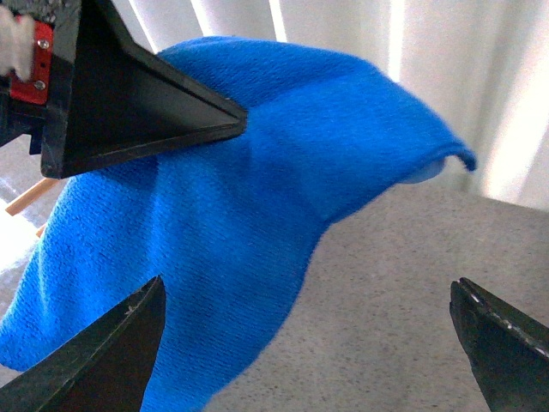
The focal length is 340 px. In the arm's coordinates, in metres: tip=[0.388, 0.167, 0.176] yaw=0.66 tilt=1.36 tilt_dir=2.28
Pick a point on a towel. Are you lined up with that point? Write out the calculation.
Towel: pixel (227, 218)
Where the gripper would land if lowered vertically: below the image
Error right in the image ≈ -0.033 m
Error up in the image ≈ 0.051 m
Image right, in the arm's axes = (cos(yaw), sin(yaw)) = (cos(0.66), sin(0.66)) = (0.790, 0.613)
Image up, in the arm's axes = (-sin(yaw), cos(yaw)) = (-0.613, 0.790)
Move = error right × image right + error up × image up = -0.033 × (0.790, 0.613) + 0.051 × (-0.613, 0.790) = (-0.057, 0.020) m
Target = tip + move = (0.388, 0.167) + (-0.057, 0.020) = (0.331, 0.187) m
Distance to move = √((-0.057)² + 0.020²) = 0.060 m
Lined up (within 0.02 m)? 0.060 ≥ 0.02, so no
